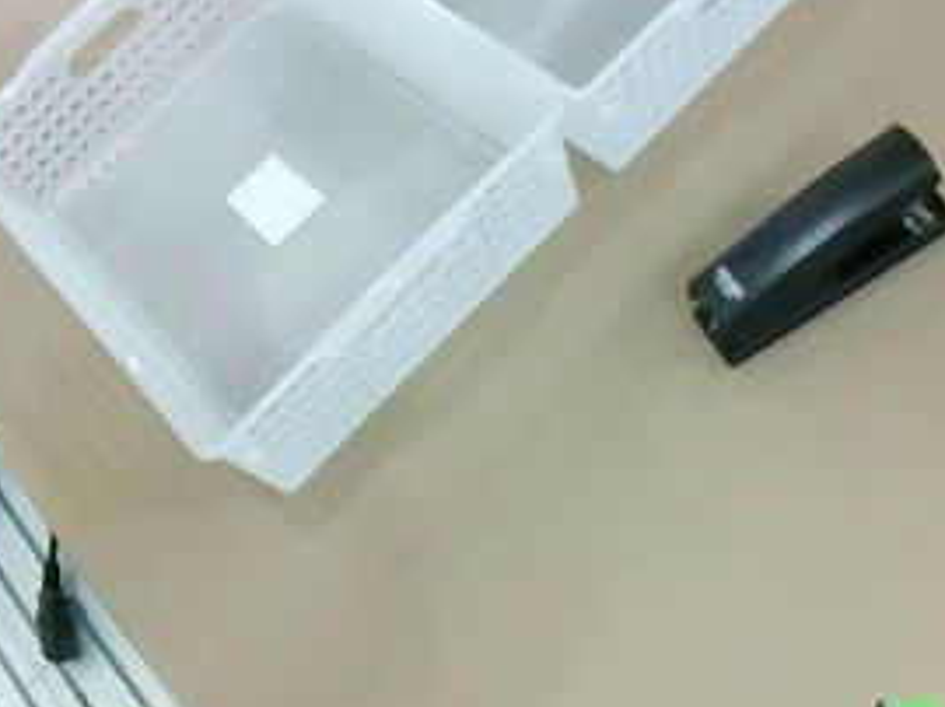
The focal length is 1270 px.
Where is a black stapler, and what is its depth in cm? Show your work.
Pixel: (869, 215)
Edges: (696, 321), (935, 168)
Size in pixels = sqrt((935 - 696)^2 + (321 - 168)^2) = 284 px
Physical size: about 11.6 cm
Depth = focal length * physical size / size in pixels = 1270 * 11.6 / 284 = 51.9 cm
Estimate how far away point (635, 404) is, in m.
0.536
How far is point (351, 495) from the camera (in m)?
0.559
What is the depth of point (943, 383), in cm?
49.8
